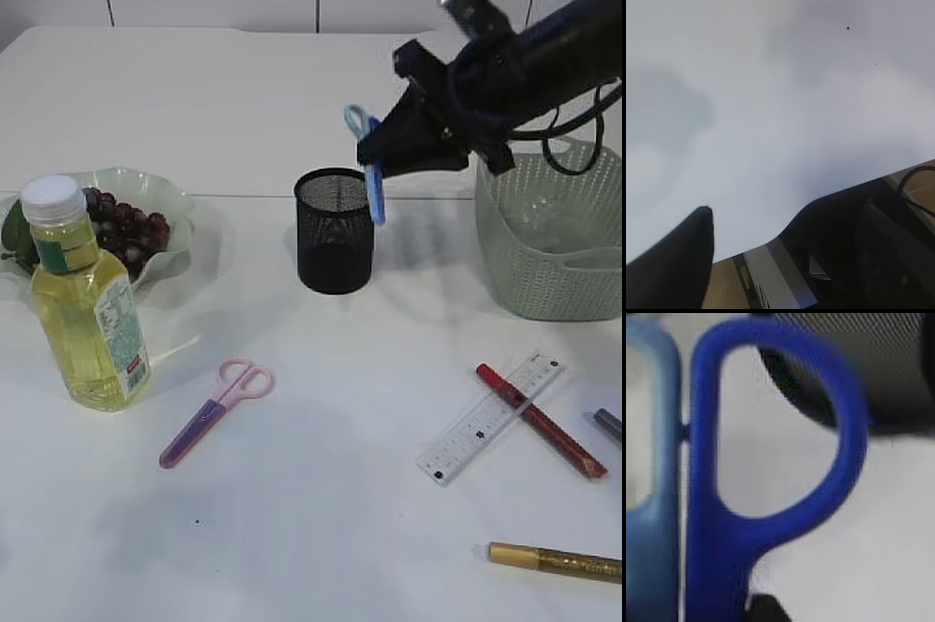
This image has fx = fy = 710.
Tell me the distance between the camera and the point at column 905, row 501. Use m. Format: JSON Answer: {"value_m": 0.284}
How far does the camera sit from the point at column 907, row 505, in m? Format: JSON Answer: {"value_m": 0.283}
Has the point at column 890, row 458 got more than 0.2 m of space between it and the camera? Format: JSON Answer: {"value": true}
